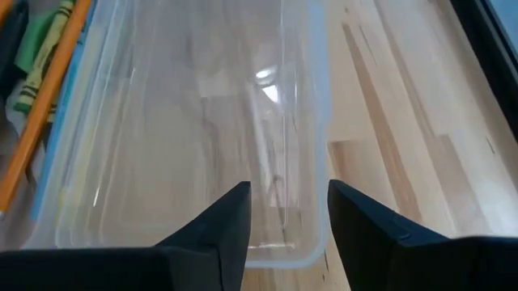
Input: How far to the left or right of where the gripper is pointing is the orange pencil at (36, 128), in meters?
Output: Looks like 0.141 m to the left.
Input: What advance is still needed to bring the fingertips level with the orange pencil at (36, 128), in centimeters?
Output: Looks like 4.7 cm.
